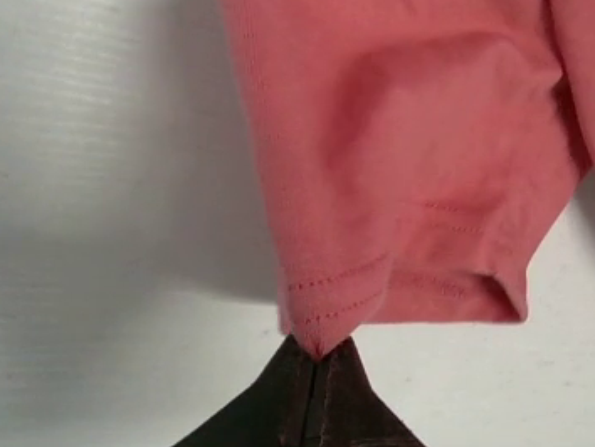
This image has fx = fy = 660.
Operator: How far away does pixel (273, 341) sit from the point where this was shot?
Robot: Close to 23.3 cm.
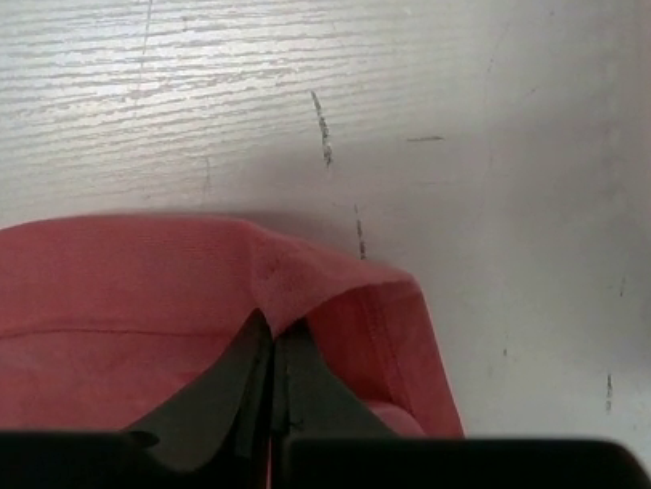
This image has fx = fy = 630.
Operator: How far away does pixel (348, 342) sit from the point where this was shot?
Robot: Close to 18.0 cm.
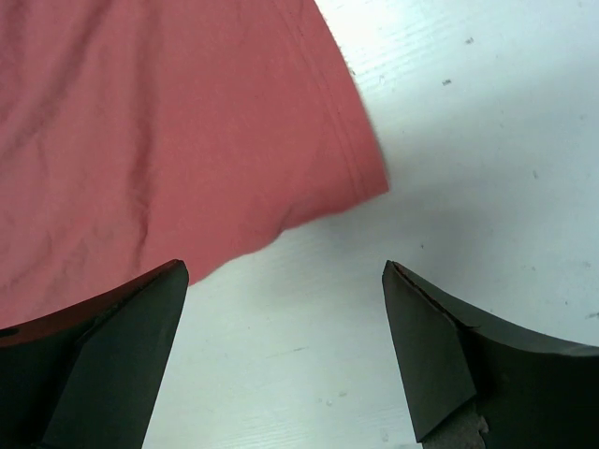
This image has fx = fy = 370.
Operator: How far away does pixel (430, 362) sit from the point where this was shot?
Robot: Close to 9.9 cm.
